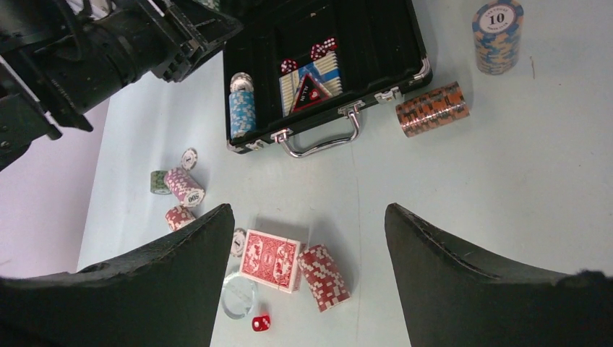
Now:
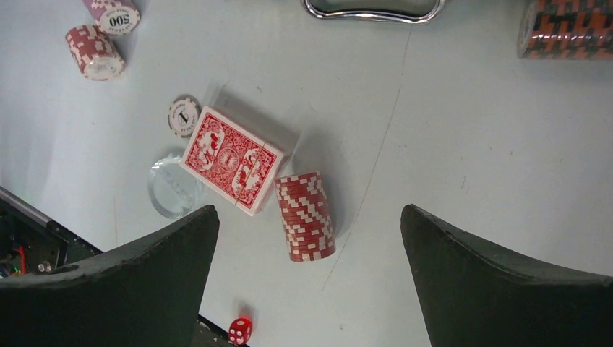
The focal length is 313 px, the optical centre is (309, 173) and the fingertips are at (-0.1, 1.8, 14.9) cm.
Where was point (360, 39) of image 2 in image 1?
[326, 160]
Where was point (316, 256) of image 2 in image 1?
[335, 301]
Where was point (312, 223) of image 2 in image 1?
[326, 278]
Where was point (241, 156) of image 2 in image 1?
[275, 253]
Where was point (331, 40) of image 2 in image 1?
[311, 166]
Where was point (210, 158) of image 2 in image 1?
[257, 262]
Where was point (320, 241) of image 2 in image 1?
[335, 290]
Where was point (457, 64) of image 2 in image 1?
[382, 153]
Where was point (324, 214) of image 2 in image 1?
[334, 271]
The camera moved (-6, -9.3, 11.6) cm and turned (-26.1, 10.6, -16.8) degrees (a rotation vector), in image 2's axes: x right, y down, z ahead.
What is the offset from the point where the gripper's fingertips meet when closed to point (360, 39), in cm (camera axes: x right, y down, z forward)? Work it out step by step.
Same point in image 1: (326, 160)
Lens distortion: small
With the camera's turn undone = (326, 160) rotated by (26.1, -10.6, 16.8) degrees = (293, 2)
Parallax in x = 293 − 360 = -67 px
Pixels from centre = 293 − 309 = -16 px
Depth = (focal length × move right − pixels from centre × move ahead) / parallax = (313 × (-6) − (-16) × 11.6) / (-67) = (-1878 − (-185.6)) / (-67) = -1692.4 / (-67) = 25.3 cm
Right of the camera = (x − centre x) × depth / focal length = (360 − 309) × 25.3 / 313 = 4.1 cm
Down from the camera = (y − centre y) × depth / focal length = (39 − 173) × 25.3 / 313 = -10.8 cm
From the fingertips = (right, down, depth) − fingertips = (4.1, -10.8, 25.3) − (-0.1, 1.8, 14.9) = (4.2, -12.6, 10.4) cm
If I closed now, would that point be between the fingertips? no
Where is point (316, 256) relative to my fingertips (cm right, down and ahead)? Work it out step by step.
Same point in image 1: (335, 301)
Lens distortion: small
With the camera's turn undone = (335, 301) rotated by (26.1, -10.6, 16.8) degrees = (261, 147)
Parallax in y = 147 − 256 = -109 px
Pixels from centre = 147 − 173 = -26 px
Depth = (focal length × move down − pixels from centre × move ahead) / parallax = (313 × (-9.3) − (-26) × 11.6) / (-109) = (-2910.9 − (-301.6)) / (-109) = -2609.3 / (-109) = 23.9 cm
Right of the camera = (x − centre x) × depth / focal length = (316 − 309) × 23.9 / 313 = 0.5 cm
Down from the camera = (y − centre y) × depth / focal length = (256 − 173) × 23.9 / 313 = 6.3 cm
From the fingertips = (right, down, depth) − fingertips = (0.5, 6.3, 23.9) − (-0.1, 1.8, 14.9) = (0.6, 4.5, 9.0) cm
If I closed now, would that point be between the fingertips? no
